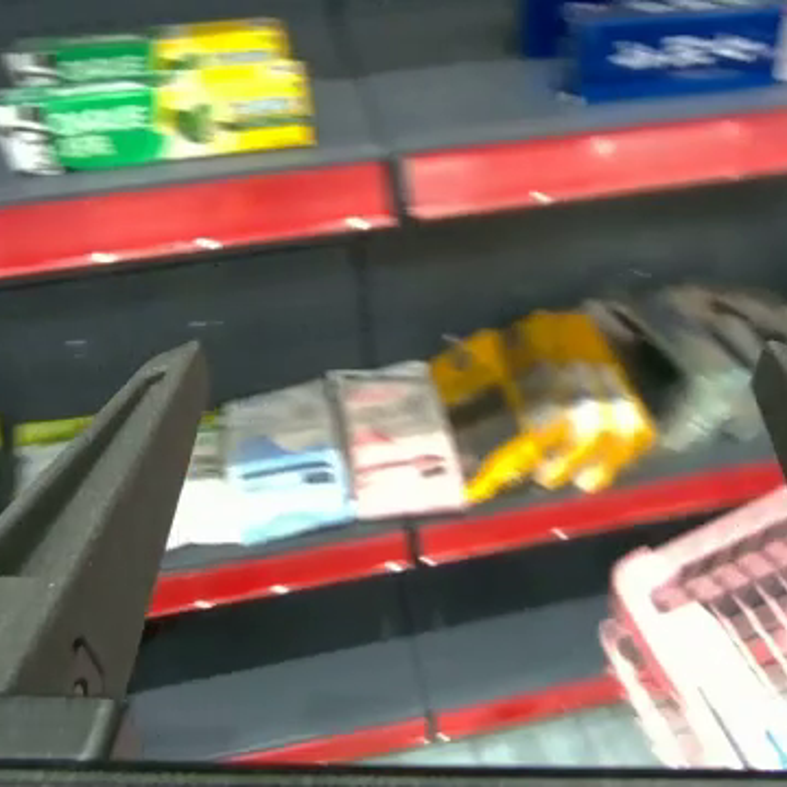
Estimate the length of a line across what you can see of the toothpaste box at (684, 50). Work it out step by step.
Actual span ≈ 15.9 cm
Endpoints: (565, 50), (777, 50)
Span in the image = 777 - 565 = 212 px
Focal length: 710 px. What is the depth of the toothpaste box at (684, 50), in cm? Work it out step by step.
Depth = focal length · actual span / span in the image = 710 · 15.9 / 212 = 53.2 cm
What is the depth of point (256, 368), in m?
0.92
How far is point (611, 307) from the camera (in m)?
0.92
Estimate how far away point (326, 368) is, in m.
0.95
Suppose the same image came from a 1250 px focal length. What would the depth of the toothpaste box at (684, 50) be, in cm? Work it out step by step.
Depth = focal length · actual span / span in the image = 1250 · 15.9 / 212 = 93.8 cm
